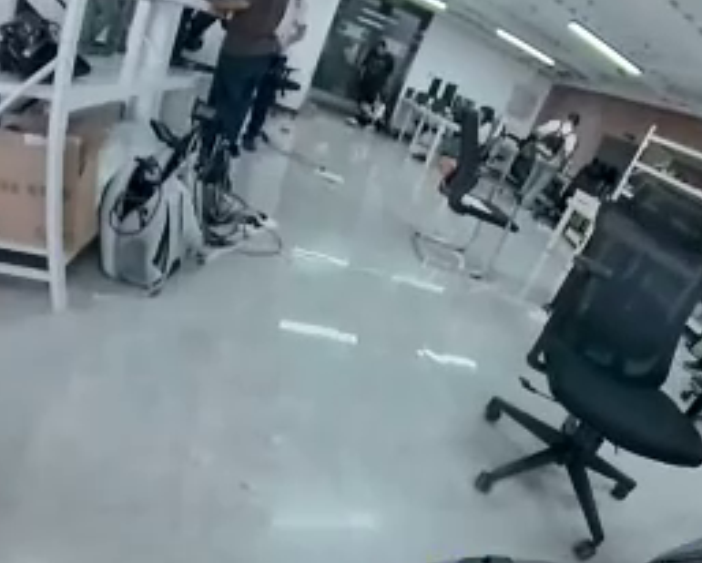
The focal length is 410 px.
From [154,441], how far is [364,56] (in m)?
5.91

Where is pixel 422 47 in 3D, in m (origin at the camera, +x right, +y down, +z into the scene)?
(0.813, -3.227, 5.429)

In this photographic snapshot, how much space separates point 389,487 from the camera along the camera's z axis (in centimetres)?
104.8

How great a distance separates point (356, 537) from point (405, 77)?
5870mm

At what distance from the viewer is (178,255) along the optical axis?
1.69 m

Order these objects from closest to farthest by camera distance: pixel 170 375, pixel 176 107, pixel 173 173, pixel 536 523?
pixel 536 523, pixel 170 375, pixel 173 173, pixel 176 107

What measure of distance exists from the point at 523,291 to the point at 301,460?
7.298ft

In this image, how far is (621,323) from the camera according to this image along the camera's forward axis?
1.22 m

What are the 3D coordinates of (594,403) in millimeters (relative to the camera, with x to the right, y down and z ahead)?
(602, 297, 876)

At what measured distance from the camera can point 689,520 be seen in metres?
1.09

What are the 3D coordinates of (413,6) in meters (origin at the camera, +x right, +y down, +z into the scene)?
(0.652, -3.792, 5.322)

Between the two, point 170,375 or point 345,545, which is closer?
point 345,545

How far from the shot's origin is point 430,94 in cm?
545.6

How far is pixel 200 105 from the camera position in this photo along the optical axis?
219.0cm

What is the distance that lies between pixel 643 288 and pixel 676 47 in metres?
4.45

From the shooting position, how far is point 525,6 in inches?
189.98

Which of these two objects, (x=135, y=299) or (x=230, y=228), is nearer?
(x=135, y=299)

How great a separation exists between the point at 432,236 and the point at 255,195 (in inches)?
51.89

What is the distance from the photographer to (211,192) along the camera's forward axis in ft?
7.05

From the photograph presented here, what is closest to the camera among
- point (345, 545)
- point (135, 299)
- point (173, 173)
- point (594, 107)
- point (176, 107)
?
point (345, 545)

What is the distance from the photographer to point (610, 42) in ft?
14.84

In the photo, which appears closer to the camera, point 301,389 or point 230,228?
point 301,389

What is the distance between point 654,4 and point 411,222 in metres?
3.35
